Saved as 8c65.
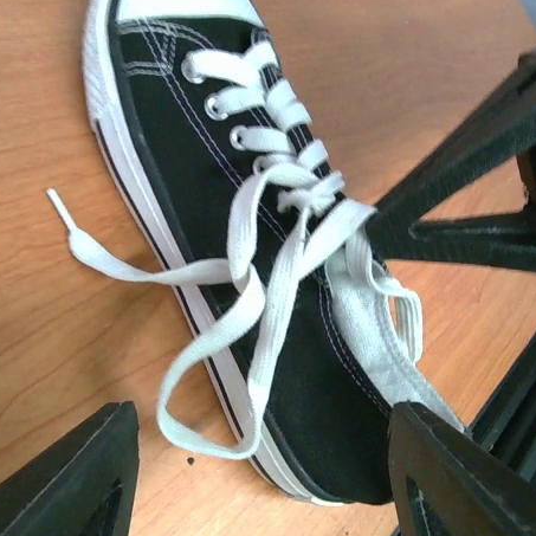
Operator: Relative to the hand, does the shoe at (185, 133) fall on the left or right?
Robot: Pretty sure it's left.
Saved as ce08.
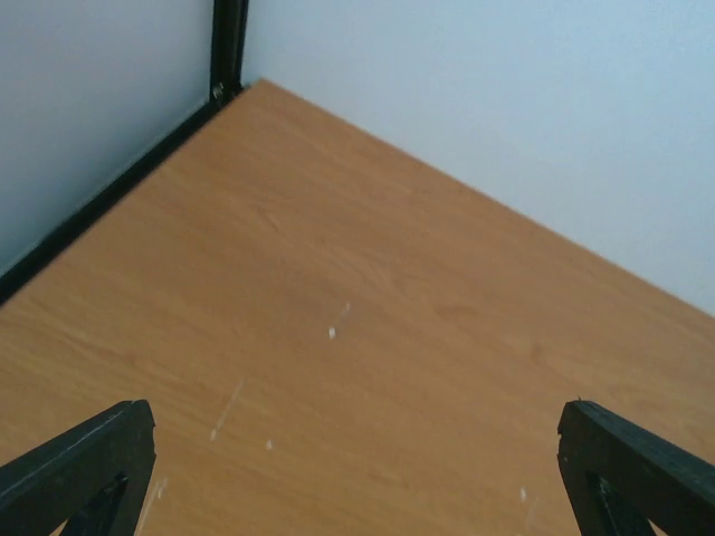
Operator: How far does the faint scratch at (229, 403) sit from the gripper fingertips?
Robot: Roughly 25.5 cm.
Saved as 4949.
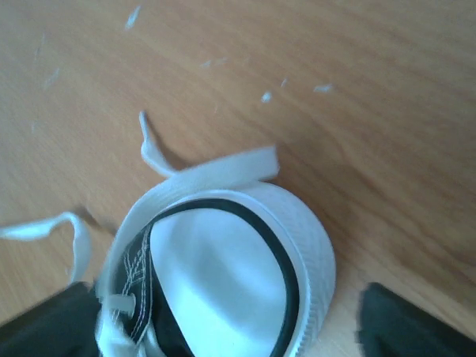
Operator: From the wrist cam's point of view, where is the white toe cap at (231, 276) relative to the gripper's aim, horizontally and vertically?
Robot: It needs 0.1 cm to the right and 0.3 cm up.
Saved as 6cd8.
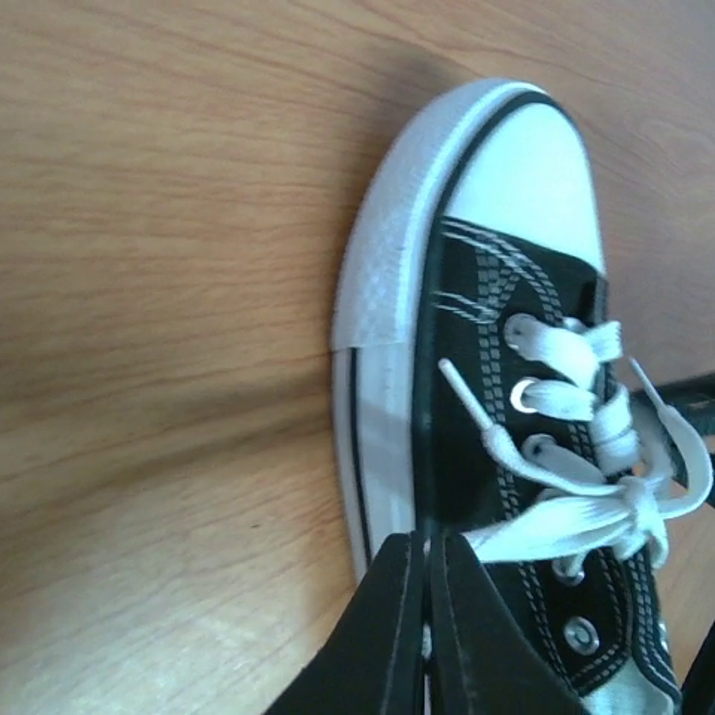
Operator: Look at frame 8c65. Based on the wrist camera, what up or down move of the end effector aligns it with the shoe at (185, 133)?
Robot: Just 4.2 cm up.
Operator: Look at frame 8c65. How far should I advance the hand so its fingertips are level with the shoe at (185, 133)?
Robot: Approx. 11.5 cm.
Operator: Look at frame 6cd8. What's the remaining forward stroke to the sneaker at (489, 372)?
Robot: The sneaker at (489, 372) is 6.0 cm ahead.
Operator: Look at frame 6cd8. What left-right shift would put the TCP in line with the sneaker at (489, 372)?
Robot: 1.5 cm to the right to line up with the sneaker at (489, 372).
